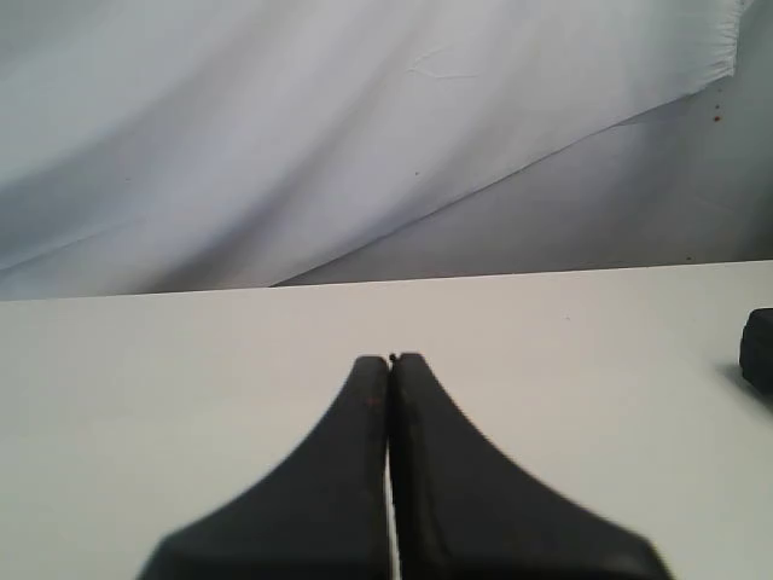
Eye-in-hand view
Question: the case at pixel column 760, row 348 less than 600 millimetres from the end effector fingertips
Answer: yes

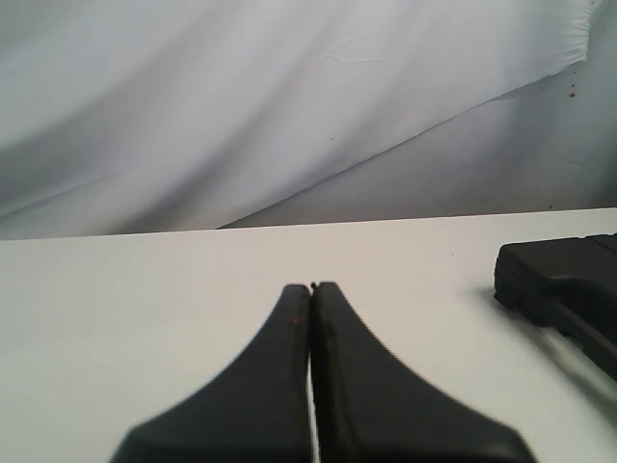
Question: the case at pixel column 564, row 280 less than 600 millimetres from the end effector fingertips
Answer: yes

